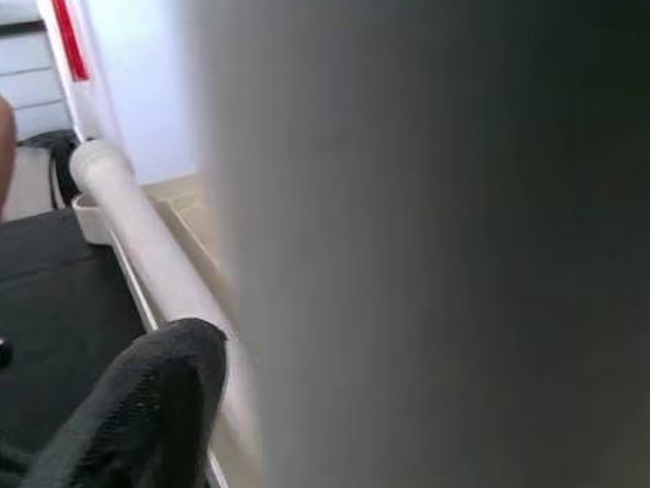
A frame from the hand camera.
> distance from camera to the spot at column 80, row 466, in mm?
~61 mm.
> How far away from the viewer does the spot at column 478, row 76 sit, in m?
~0.078 m.
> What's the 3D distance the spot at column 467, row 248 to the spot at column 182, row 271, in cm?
~26.9 cm.
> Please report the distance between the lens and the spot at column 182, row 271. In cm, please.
~33.7 cm.
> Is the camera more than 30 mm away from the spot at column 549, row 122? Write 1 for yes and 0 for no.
1
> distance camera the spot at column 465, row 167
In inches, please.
~3.3 in.
